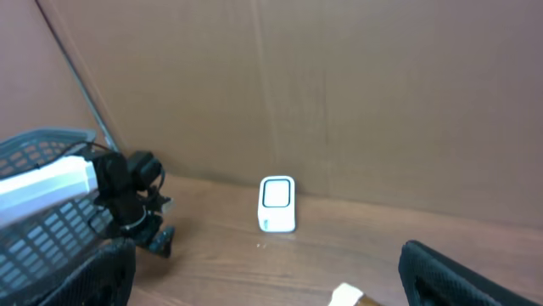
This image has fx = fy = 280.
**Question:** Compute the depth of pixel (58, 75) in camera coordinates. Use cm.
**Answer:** Around 92.5 cm

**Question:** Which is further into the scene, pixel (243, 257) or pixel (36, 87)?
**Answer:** Pixel (36, 87)

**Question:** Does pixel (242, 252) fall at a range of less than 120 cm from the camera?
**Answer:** Yep

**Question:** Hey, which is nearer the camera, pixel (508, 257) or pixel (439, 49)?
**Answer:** Pixel (439, 49)

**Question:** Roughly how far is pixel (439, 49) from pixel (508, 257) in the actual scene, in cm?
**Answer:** Around 44.2 cm

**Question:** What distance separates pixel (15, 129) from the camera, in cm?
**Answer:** Around 82.8 cm

